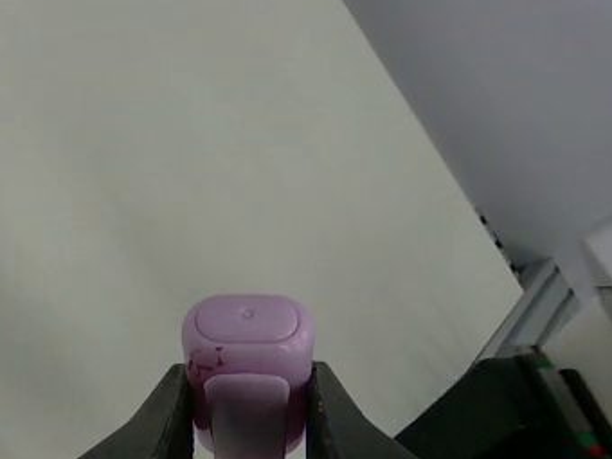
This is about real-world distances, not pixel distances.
Can you estimate how far point column 265, row 220 is from point column 605, row 387?
36.6 centimeters
Of point column 605, row 387 and point column 101, row 454, which has the smaller depth?
point column 101, row 454
What's the depth to point column 265, row 220?
52.4 centimeters
What's the camera's distance to point column 382, row 18?
74.0 centimeters
If you measured from the camera, would point column 483, row 78 or point column 301, row 272 be closer?
point column 301, row 272
Depth to point column 305, row 6, please.
64.2 centimeters
what is distance between point column 483, row 78 and point column 301, row 272
30.9 centimeters
